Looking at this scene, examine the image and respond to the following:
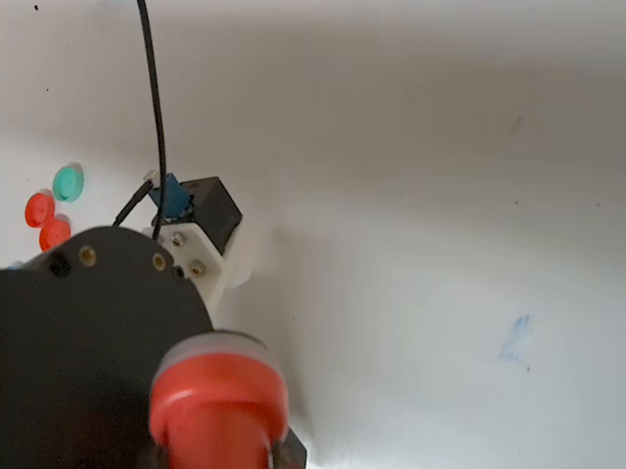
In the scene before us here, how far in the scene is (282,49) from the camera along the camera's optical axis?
32.7 centimetres

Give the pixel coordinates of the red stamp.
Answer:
(219, 416)

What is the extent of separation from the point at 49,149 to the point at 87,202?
0.07 m

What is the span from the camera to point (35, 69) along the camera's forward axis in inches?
15.96

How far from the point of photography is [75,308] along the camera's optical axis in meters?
0.12

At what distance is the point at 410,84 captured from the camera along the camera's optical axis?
299 mm

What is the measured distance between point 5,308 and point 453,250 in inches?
8.76

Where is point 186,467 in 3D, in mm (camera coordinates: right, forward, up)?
(-25, 101, -42)

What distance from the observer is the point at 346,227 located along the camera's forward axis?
0.986 feet

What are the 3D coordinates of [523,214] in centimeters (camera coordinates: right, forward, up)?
(9.8, 27.3, 1.1)

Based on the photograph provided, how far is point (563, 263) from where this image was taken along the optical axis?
265 millimetres

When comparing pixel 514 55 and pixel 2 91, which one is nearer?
pixel 514 55

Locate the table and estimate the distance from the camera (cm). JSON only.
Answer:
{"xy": [588, 294], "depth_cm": 26.1}

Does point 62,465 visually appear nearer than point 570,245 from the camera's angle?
Yes

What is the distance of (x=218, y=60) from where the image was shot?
0.34 m

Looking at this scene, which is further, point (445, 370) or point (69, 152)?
point (69, 152)

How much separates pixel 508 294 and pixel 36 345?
0.22 metres

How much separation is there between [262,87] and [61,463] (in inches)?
10.43

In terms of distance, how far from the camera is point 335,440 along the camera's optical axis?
0.29 m
